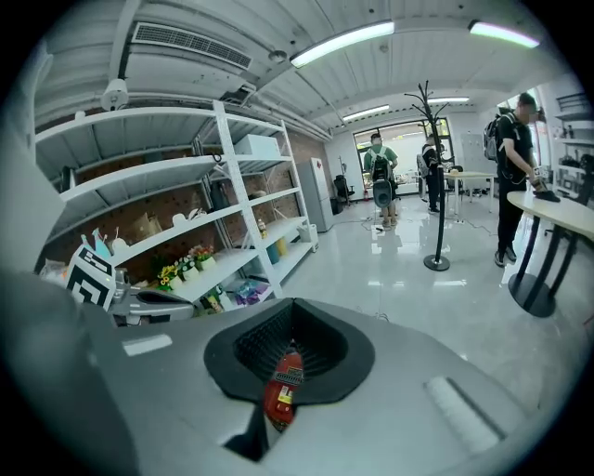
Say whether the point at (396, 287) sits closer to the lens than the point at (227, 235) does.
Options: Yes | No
Yes
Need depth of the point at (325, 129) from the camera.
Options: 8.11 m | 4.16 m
4.16 m
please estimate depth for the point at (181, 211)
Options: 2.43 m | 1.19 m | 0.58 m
1.19 m
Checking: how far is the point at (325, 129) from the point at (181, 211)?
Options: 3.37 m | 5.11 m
5.11 m
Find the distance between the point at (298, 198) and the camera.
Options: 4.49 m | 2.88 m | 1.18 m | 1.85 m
2.88 m
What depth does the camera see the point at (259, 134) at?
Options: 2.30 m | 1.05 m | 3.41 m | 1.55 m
1.55 m
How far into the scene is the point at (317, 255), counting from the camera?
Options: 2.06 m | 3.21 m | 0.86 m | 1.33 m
2.06 m
